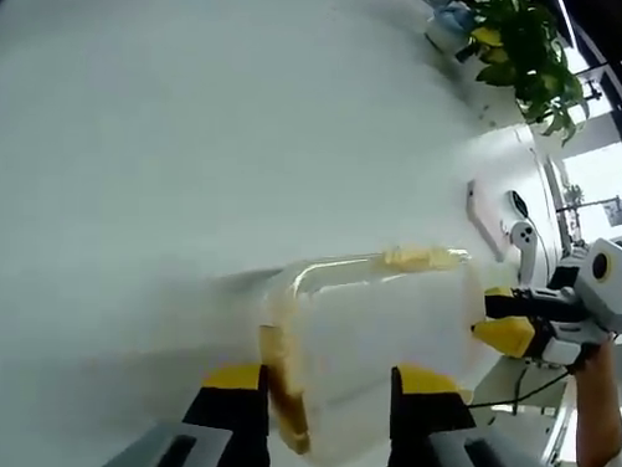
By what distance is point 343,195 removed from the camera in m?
0.220

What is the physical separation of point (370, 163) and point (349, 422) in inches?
9.39

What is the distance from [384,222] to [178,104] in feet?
0.671

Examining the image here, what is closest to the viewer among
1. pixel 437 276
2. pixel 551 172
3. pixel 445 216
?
pixel 437 276

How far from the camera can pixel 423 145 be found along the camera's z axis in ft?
1.014

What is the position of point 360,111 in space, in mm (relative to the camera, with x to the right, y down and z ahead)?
(51, -132, 259)

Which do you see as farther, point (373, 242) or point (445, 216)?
point (445, 216)

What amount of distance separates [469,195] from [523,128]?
3.845ft

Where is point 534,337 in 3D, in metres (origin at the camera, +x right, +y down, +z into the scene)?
(0.159, 0.074, 0.127)

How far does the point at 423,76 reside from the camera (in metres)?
0.379

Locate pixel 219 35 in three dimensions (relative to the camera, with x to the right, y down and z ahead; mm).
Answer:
(-94, -192, 190)

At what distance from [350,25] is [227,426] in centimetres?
45.3

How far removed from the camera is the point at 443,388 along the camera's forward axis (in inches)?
2.89

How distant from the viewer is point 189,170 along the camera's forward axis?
160mm

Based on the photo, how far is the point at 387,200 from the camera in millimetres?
248

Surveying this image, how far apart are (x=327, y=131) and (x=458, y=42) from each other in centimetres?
54.8

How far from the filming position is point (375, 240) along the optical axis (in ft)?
0.749

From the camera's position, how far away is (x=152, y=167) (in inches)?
5.80

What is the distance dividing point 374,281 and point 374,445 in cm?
16.1

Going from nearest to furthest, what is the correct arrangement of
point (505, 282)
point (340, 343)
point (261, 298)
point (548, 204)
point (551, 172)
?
point (261, 298) → point (340, 343) → point (505, 282) → point (548, 204) → point (551, 172)

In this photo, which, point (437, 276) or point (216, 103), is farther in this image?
point (437, 276)

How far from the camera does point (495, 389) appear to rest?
180.8cm

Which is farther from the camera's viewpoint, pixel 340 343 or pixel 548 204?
pixel 548 204
